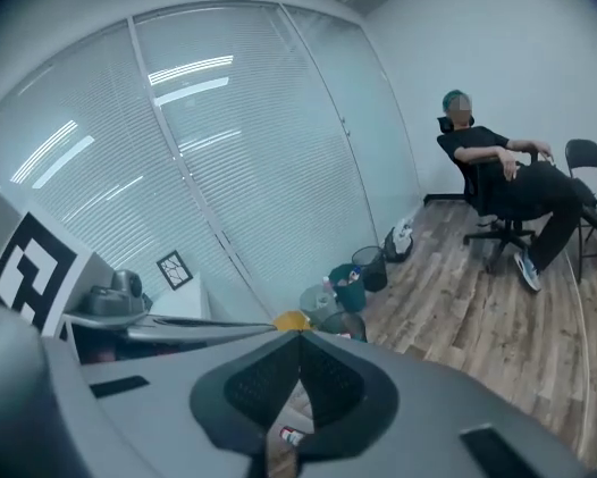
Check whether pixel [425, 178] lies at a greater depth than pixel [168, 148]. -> yep
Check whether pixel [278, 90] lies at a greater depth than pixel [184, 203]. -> yep
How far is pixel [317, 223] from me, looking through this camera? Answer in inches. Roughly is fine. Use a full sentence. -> The camera sees pixel [317, 223] at a depth of 44 in.
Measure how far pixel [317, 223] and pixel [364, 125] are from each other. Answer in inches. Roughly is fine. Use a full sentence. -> A straight line from pixel [317, 223] to pixel [364, 125] would be 38 in long.
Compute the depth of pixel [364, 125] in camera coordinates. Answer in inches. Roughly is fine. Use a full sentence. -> From the lens, pixel [364, 125] is about 50 in away.
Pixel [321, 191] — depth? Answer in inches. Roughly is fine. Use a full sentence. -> The camera is separated from pixel [321, 191] by 43 in.
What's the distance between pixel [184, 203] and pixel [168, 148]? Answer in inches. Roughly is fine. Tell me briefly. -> Straight-line distance, pixel [184, 203] to pixel [168, 148]: 11 in.
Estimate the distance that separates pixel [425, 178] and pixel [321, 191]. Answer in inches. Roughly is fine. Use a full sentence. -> The estimated distance from pixel [321, 191] to pixel [425, 178] is 67 in.
